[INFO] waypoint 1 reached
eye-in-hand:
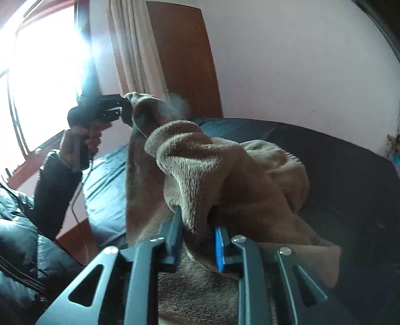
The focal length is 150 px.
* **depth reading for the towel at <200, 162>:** 11.7 cm.
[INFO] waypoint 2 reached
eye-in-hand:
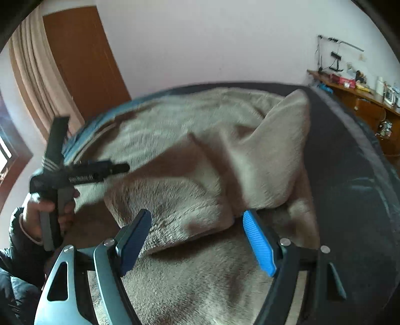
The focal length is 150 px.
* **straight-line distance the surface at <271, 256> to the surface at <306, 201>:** 9.2 cm.
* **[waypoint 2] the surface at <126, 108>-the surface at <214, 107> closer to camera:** The surface at <214, 107>.
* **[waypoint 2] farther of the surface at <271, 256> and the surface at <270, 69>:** The surface at <270, 69>.
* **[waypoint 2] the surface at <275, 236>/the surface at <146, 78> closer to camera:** The surface at <275, 236>.
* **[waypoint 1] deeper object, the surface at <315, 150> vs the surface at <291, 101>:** The surface at <291, 101>.
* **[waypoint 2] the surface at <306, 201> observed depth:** 11.9 cm.
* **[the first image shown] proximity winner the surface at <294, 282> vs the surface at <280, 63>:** The surface at <294, 282>.
